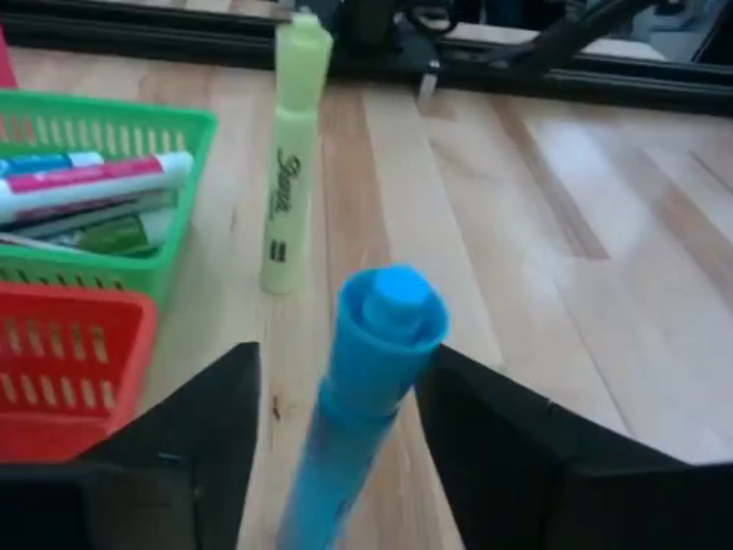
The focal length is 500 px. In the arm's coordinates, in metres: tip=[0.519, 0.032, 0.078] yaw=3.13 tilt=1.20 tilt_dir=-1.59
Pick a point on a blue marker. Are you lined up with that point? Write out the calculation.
Blue marker: pixel (377, 359)
Spot straight below the gripper: (317, 526)
Error right in the image ≈ 0.002 m
Error up in the image ≈ -0.019 m (as if seen from straight overhead; perspective puts the point's pixel above the landing spot)
Image right, in the arm's axes = (cos(yaw), sin(yaw)) = (cos(3.13), sin(3.13)) = (-1.000, 0.012)
Image up, in the arm's axes = (-sin(yaw), cos(yaw)) = (-0.012, -1.000)
Move = error right × image right + error up × image up = 0.002 × (-1.000, 0.012) + (-0.019) × (-0.012, -1.000) = (-0.002, 0.019) m
Goal = tip + move = (0.519, 0.032) + (-0.002, 0.019) = (0.517, 0.051) m
Length of the move = √((-0.002)² + 0.019²) = 0.019 m
Lined up (within 0.02 m)? 0.019 < 0.02, so yes
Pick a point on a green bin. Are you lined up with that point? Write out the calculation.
Green bin: pixel (35, 260)
Spot straight below the gripper: (317, 526)
Error right in the image ≈ -0.097 m
Error up in the image ≈ 0.056 m
Image right, in the arm's axes = (cos(yaw), sin(yaw)) = (cos(3.13), sin(3.13)) = (-1.000, 0.012)
Image up, in the arm's axes = (-sin(yaw), cos(yaw)) = (-0.012, -1.000)
Move = error right × image right + error up × image up = -0.097 × (-1.000, 0.012) + 0.056 × (-0.012, -1.000) = (0.096, -0.057) m
Goal = tip + move = (0.519, 0.032) + (0.096, -0.057) = (0.615, -0.025) m
Length of the move = √(0.096² + (-0.057)²) = 0.112 m
Lined up (within 0.02 m)? 0.112 ≥ 0.02, so no
